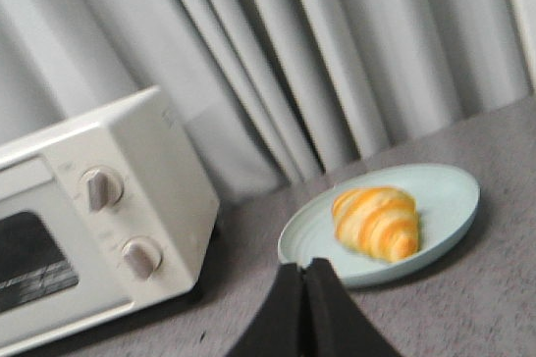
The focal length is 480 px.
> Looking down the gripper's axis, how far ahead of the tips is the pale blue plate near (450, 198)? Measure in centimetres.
About 33.8cm.
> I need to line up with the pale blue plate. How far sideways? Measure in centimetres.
Right: 14.8cm.
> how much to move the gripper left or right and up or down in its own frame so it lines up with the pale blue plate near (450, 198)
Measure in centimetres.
Right: 14.8cm; down: 12.8cm.
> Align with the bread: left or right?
Right.
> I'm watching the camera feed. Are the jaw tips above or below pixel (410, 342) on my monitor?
Above.
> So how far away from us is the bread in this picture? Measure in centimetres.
About 42.8cm.
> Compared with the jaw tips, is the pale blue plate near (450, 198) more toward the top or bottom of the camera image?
Top.
